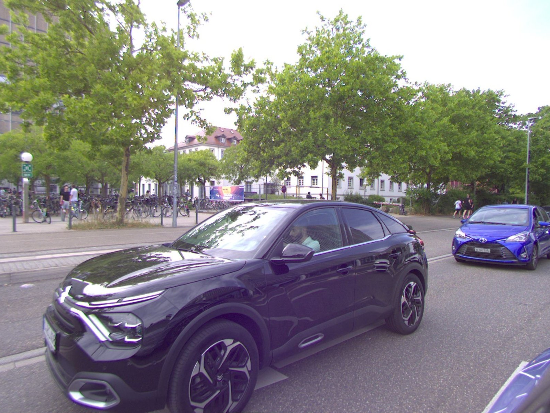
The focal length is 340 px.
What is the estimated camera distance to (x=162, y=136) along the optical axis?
14.7m

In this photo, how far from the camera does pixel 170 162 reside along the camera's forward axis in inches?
1273

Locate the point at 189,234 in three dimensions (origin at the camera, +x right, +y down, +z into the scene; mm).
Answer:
(-949, 297, 3741)

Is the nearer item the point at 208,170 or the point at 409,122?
the point at 409,122

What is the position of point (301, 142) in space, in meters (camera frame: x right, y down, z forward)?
(1.37, -3.15, 17.53)

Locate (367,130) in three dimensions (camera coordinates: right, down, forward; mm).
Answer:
(4845, -3851, 18258)

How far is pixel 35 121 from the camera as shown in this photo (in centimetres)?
1045

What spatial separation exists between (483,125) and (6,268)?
34.1 meters

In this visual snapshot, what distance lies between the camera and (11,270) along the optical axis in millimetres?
5603

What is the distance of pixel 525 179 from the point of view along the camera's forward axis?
32.9m

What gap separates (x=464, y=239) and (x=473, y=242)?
1.06 feet

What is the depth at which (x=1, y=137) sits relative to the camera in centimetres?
1937

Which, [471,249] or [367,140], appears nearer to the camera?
[471,249]

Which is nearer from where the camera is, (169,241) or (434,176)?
(169,241)

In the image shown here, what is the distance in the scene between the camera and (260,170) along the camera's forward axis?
78.7 ft

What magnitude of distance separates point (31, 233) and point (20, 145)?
14.7 m

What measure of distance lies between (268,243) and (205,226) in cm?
93

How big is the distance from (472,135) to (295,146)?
16.6m

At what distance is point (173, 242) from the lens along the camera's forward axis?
3649mm

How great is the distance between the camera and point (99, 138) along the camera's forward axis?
39.4 ft

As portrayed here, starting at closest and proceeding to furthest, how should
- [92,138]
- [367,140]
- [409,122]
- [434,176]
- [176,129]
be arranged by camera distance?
[92,138], [176,129], [409,122], [367,140], [434,176]

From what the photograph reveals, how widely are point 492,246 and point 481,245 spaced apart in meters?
0.24

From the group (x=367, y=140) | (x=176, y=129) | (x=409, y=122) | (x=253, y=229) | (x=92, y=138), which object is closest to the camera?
(x=253, y=229)
